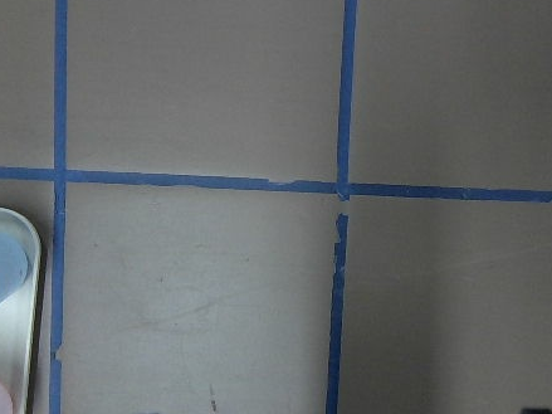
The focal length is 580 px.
Q: Find the distance between the point at [0, 136] and the camera.
a. 33.6 cm
b. 50.0 cm
c. 22.6 cm
d. 74.4 cm
A: b
Q: How far from the camera would you say the point at [103, 169] is?
a. 26.0 cm
b. 50.0 cm
c. 13.5 cm
d. 96.2 cm
A: b
Q: Can you tell how far the point at [264, 375] is from the camera?
a. 50.8 cm
b. 27.5 cm
A: a
Q: Can you measure the point at [364, 306] to the point at [103, 169]?
a. 12.8 cm
b. 25.1 cm
c. 49.5 cm
A: b
Q: The point at [123, 222] to the point at [0, 136], how far?
a. 1.5 cm
b. 6.1 cm
c. 12.5 cm
d. 3.0 cm
A: c
Q: What's the as-the-crow-flies distance from the point at [98, 68] to the point at [264, 375]?
a. 19.6 cm
b. 12.9 cm
c. 29.7 cm
A: c
Q: In this picture, how far from the camera is the point at [527, 334]?
a. 50.0 cm
b. 28.2 cm
A: a
